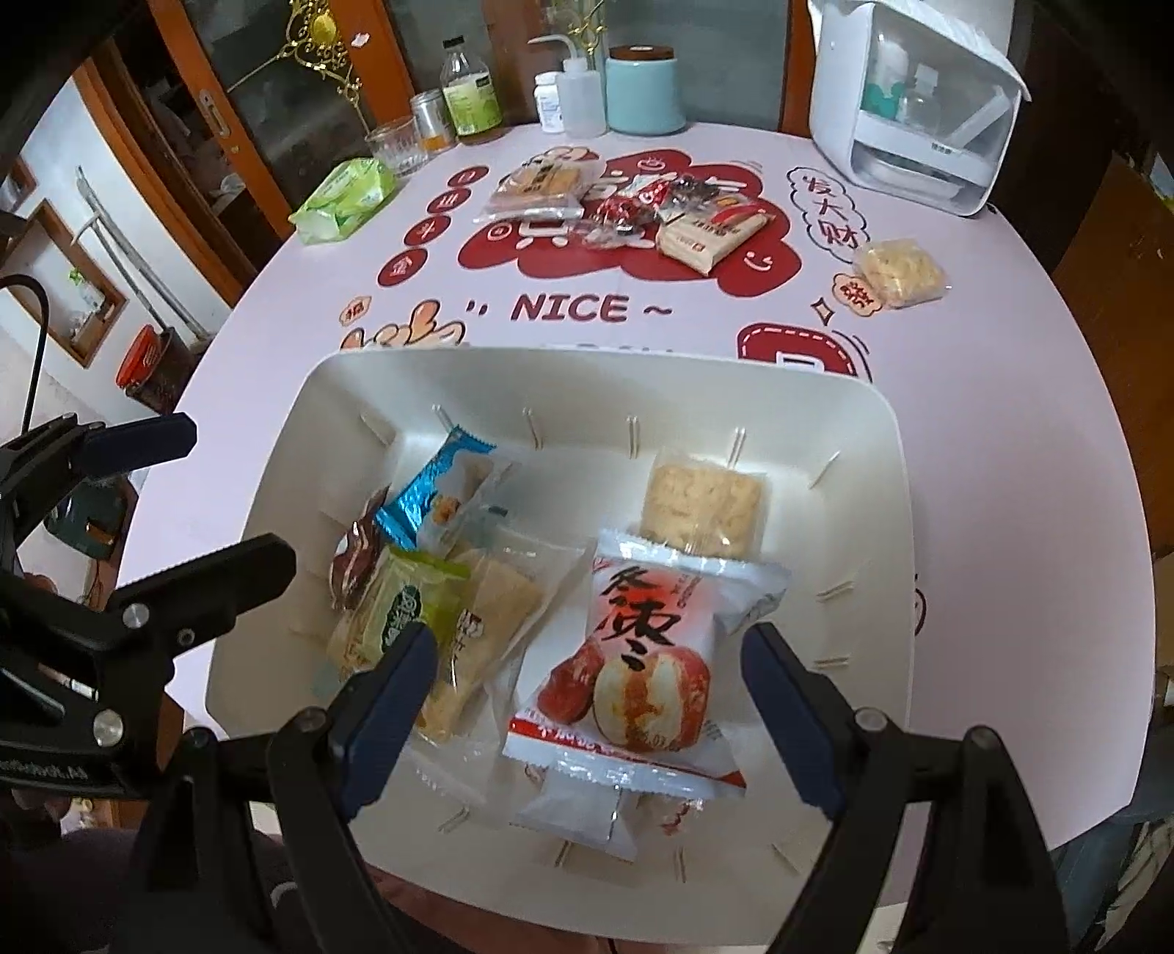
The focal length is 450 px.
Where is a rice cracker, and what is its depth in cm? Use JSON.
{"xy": [705, 500], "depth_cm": 22.4}
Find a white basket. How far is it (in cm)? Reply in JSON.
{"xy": [866, 470], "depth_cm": 19.0}
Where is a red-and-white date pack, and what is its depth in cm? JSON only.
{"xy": [632, 661], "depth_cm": 15.0}
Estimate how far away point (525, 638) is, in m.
0.24
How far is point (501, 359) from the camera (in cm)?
21.6
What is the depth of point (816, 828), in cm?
16.0
